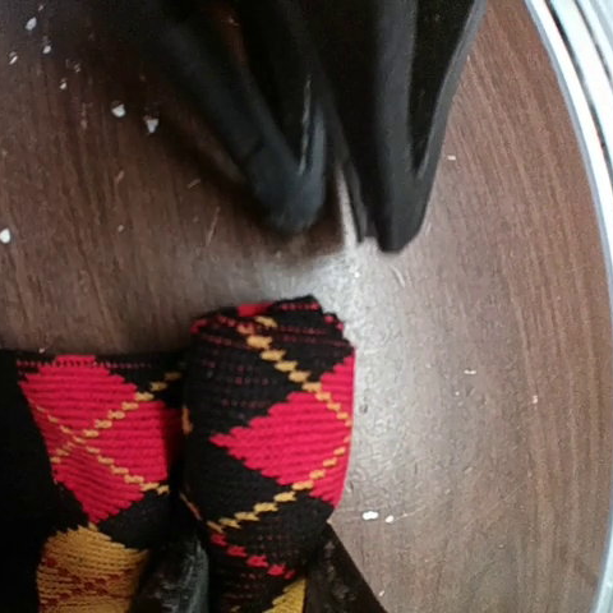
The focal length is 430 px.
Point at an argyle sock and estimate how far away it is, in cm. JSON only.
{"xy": [271, 367], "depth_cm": 7.5}
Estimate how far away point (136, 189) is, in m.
0.097
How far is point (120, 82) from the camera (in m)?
0.095
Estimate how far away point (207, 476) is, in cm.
7.6
